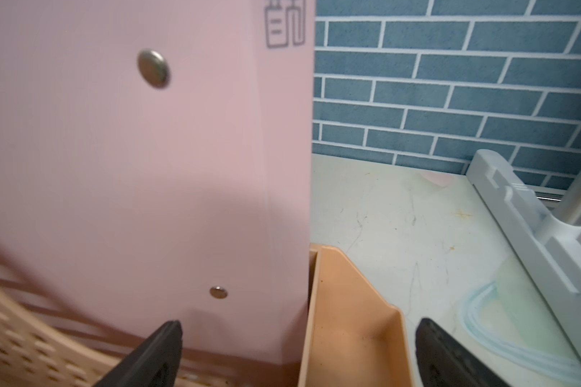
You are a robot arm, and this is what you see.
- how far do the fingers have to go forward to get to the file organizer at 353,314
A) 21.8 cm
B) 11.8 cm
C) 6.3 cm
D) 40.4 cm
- C) 6.3 cm
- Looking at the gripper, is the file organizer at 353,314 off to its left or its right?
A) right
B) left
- A) right
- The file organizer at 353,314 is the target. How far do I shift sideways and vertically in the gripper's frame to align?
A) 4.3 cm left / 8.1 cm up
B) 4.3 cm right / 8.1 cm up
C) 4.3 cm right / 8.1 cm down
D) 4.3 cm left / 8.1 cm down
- C) 4.3 cm right / 8.1 cm down
